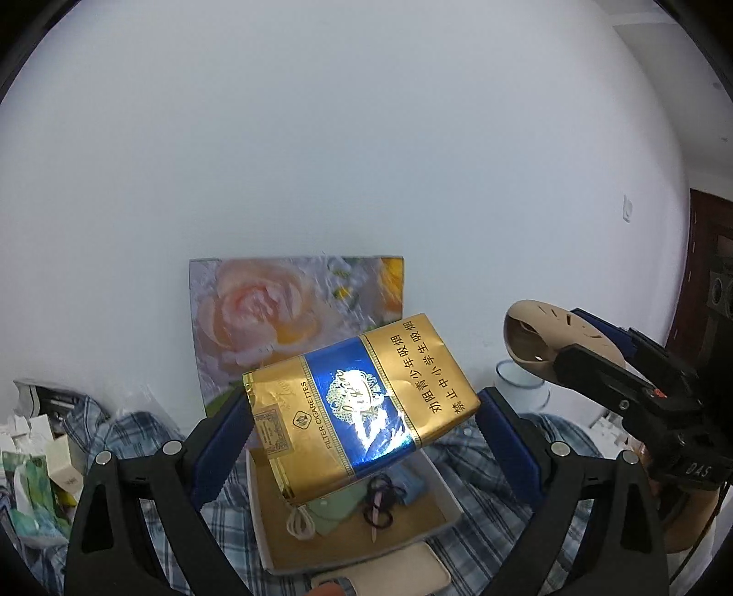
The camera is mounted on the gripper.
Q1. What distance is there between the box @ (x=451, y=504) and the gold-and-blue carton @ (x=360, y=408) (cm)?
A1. 30.0 centimetres.

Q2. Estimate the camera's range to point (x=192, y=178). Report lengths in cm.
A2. 29.2 centimetres.

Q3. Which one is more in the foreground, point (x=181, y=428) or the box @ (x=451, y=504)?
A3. The box @ (x=451, y=504).

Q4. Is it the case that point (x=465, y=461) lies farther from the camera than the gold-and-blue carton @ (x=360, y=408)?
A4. Yes.

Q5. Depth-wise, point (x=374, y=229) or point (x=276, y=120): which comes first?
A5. Point (x=276, y=120).

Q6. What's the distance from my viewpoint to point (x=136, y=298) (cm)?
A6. 30.9 centimetres.

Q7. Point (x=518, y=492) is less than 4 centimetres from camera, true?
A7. No.

